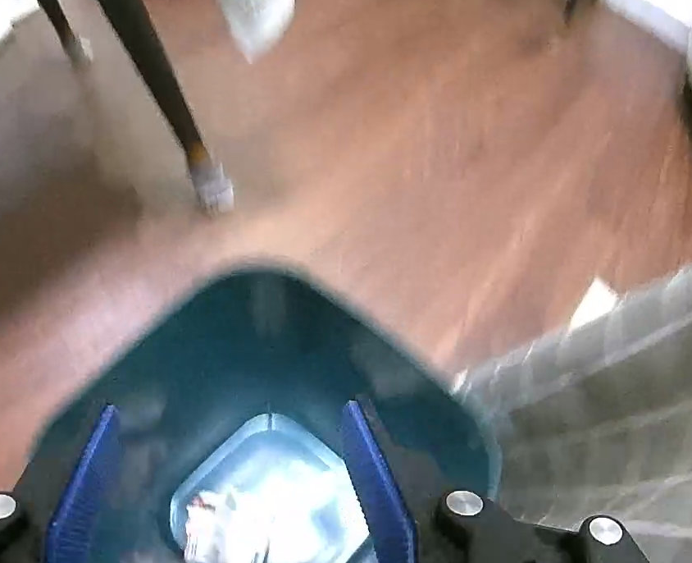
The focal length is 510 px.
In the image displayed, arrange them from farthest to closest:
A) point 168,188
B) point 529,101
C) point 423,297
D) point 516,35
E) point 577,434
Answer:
point 516,35, point 529,101, point 168,188, point 423,297, point 577,434

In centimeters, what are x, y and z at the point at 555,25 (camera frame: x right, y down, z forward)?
(58.0, -64.2, 111.0)

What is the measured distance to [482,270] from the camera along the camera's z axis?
0.685 meters

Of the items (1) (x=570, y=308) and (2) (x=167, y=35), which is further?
(2) (x=167, y=35)

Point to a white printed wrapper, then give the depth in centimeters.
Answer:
(257, 532), 47.3 centimeters

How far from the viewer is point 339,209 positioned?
718mm

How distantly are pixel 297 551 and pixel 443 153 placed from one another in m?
0.622

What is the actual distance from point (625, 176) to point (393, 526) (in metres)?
0.933

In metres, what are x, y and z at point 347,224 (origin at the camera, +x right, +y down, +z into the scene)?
(0.003, -0.079, 0.706)

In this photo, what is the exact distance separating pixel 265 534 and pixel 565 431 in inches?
13.50

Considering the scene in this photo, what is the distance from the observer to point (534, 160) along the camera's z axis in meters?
0.814

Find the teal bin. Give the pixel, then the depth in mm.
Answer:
(429,421), 322 mm

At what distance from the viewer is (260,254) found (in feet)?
2.194

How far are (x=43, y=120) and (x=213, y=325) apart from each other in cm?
73.1

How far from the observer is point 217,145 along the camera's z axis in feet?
2.538

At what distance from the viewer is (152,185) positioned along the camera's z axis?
2.358ft

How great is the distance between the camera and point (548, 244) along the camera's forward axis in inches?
28.35

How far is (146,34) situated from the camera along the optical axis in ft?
1.530

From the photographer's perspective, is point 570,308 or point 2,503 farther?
point 570,308
